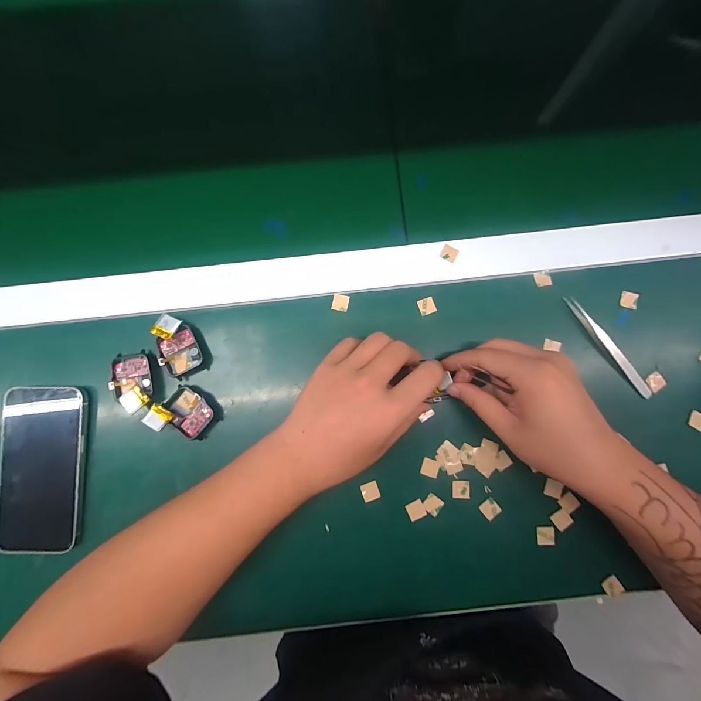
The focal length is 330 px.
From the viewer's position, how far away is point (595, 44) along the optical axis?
2.027 feet

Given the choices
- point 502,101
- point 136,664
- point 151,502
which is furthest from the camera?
point 502,101

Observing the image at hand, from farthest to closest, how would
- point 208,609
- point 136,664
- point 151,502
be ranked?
1. point 151,502
2. point 208,609
3. point 136,664

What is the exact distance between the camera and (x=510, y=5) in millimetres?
703

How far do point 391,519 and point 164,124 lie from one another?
41.03 inches

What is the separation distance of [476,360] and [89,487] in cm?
36.4

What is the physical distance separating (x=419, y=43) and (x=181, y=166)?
683mm

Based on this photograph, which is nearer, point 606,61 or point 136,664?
point 136,664

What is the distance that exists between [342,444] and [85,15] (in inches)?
40.30

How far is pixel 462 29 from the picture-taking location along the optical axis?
765 millimetres

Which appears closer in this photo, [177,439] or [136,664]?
[136,664]

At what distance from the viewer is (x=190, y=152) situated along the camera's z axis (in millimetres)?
884

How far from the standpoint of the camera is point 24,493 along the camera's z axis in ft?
0.954

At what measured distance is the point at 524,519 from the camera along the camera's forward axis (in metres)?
0.299

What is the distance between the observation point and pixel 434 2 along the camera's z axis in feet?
2.413

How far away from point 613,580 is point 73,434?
1.655ft

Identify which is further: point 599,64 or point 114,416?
point 599,64

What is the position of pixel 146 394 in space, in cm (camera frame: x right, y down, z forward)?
(-18.3, 4.0, 29.2)

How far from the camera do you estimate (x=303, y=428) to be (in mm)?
244

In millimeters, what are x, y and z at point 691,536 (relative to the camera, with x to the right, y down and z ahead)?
(233, 127, 223)

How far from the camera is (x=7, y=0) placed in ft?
2.079

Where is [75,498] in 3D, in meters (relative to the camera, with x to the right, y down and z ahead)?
(-0.244, 0.131, 0.289)

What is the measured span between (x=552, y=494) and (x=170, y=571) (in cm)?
32.3
